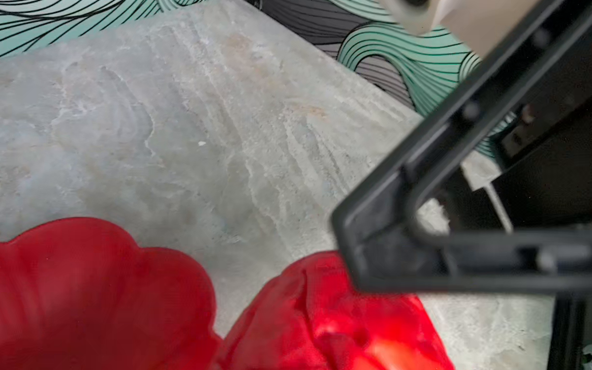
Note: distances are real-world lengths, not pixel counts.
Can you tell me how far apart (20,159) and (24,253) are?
146mm

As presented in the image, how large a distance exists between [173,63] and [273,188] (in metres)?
0.25

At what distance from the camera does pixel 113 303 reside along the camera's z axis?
284 mm

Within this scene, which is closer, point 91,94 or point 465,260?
point 465,260

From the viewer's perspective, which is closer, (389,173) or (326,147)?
(389,173)

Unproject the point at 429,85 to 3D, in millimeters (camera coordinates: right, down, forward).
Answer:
(250, -172, 603)

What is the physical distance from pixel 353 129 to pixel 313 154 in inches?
3.51

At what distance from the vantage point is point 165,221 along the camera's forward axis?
351 millimetres

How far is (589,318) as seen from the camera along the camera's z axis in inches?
13.63

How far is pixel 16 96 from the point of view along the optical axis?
0.42 metres

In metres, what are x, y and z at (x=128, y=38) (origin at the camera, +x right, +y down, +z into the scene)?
(-0.243, -0.201, 0.531)

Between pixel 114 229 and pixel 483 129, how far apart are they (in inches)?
11.35

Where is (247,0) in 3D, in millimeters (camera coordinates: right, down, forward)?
(-98, -363, 736)

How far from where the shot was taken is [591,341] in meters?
0.33

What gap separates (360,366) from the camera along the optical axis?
61mm

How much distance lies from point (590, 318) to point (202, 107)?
540 millimetres

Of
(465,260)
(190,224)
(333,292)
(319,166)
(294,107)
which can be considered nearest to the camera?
(465,260)

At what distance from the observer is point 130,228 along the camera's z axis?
1.115 feet

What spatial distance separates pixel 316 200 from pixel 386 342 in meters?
0.34

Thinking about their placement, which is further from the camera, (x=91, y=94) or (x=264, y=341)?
(x=91, y=94)

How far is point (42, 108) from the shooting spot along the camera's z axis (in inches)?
16.37

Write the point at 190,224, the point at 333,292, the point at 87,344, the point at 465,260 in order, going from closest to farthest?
the point at 465,260
the point at 333,292
the point at 87,344
the point at 190,224

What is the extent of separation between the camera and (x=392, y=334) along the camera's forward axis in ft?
0.22
